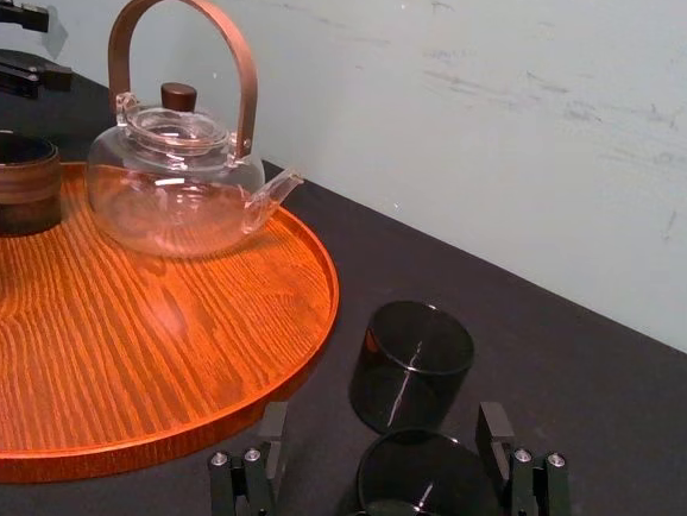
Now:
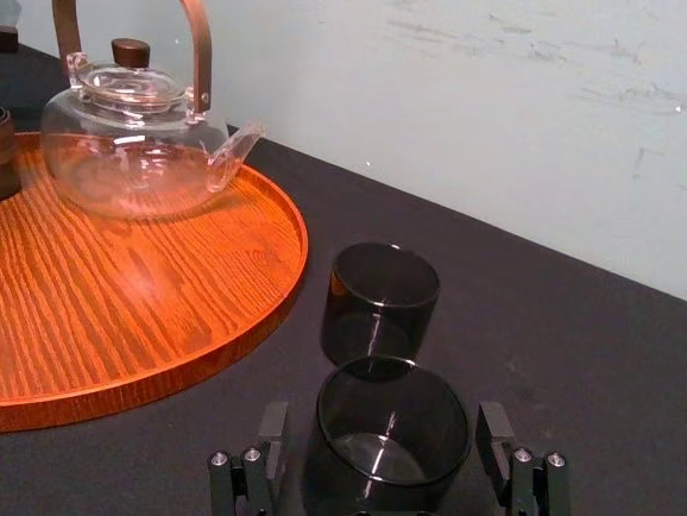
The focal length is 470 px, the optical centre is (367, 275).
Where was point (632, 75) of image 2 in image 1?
[668, 140]
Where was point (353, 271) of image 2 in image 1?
[386, 328]
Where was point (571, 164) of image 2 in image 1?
[601, 222]
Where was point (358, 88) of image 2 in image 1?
[391, 133]
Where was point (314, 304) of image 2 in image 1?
[343, 356]
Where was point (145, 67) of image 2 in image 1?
[191, 111]
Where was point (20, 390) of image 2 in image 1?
[57, 439]
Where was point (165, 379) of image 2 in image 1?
[198, 434]
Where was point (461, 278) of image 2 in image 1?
[488, 333]
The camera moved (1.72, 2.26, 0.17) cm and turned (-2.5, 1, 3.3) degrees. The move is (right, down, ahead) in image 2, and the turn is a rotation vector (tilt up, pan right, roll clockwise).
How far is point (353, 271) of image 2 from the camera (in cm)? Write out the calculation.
Match in image 1: (386, 328)
Lens distortion: small
Corrected for the turn = (386, 328) rotated by (2.5, -1, -3.3) degrees = (380, 306)
Disparity in y = 306 - 271 = 35 px
Pixels from centre = 306 - 275 = 31 px
Depth = (focal length * move down - pixels from centre * move ahead) / disparity = (470 * 2.26 - 31 * 0.17) / 35 = (1062.2 - 5.27) / 35 = 1056.93 / 35 = 30.2 cm
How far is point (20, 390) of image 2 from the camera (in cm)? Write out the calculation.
Match in image 1: (57, 439)
Lens distortion: small
Corrected for the turn = (57, 439) rotated by (2.5, -1, -3.3) degrees = (59, 436)
Disparity in y = 436 - 390 = 46 px
Pixels from centre = 436 - 275 = 161 px
Depth = (focal length * move down - pixels from centre * move ahead) / disparity = (470 * 2.26 - 161 * 0.17) / 46 = (1062.2 - 27.37) / 46 = 1034.83 / 46 = 22.5 cm
